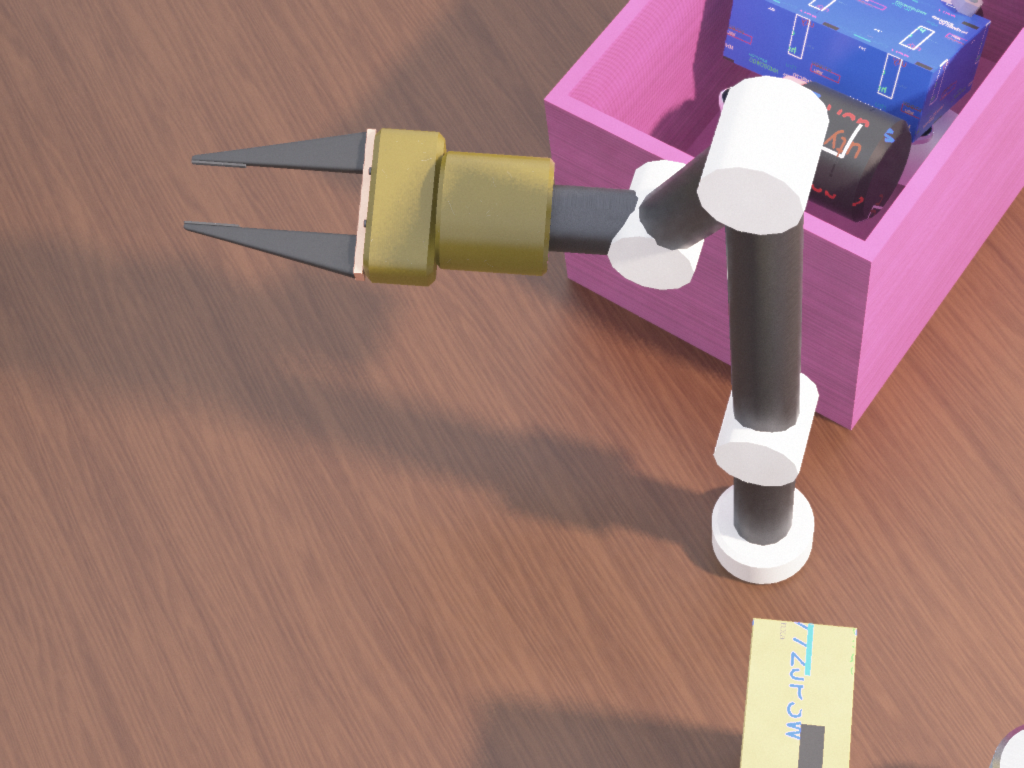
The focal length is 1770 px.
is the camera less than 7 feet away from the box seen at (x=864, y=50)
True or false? true
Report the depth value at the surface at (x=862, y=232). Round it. 5 feet
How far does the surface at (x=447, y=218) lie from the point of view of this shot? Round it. 4 feet
